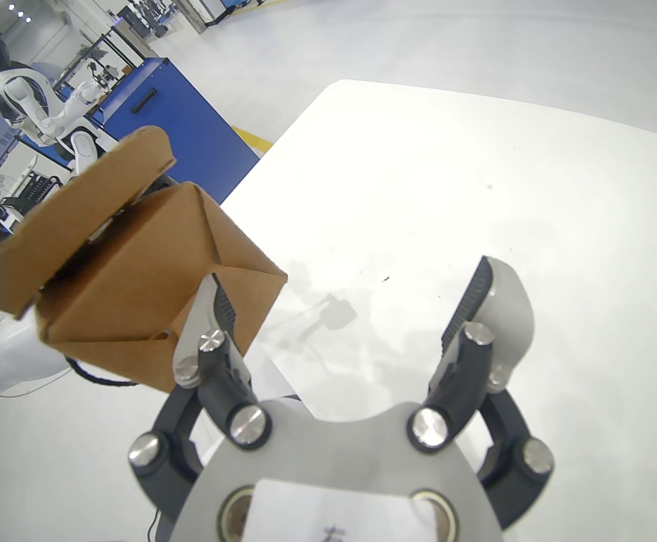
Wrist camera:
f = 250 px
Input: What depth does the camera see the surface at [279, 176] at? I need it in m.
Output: Close to 0.571 meters.
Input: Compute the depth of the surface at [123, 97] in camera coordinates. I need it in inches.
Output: It's 38.9 inches away.
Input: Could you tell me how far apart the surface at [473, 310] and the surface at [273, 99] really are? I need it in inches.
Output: Estimated: 107.2 inches.
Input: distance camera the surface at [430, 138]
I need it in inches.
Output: I'd say 17.8 inches.
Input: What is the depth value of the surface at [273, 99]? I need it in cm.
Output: 225.9 centimeters.
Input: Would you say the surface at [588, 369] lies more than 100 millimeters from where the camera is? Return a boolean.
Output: True
